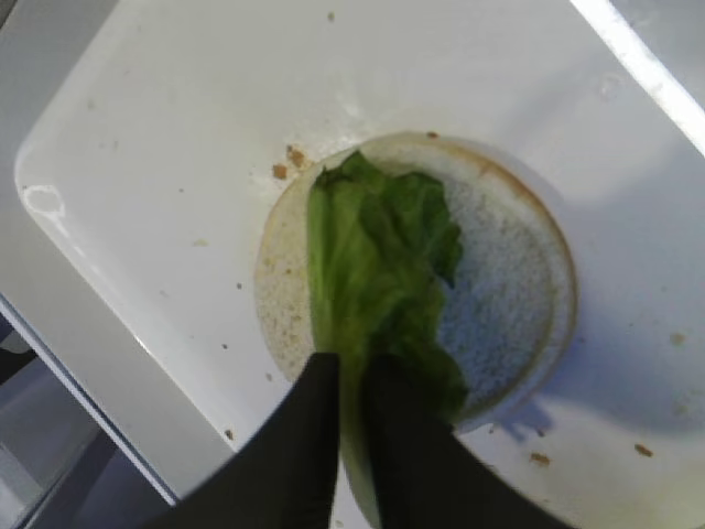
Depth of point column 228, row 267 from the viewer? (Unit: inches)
about 7.1 in
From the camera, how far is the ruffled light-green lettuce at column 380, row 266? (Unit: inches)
about 4.5 in
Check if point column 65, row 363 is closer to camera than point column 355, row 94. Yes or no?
no
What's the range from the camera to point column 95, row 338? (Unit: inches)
about 7.6 in
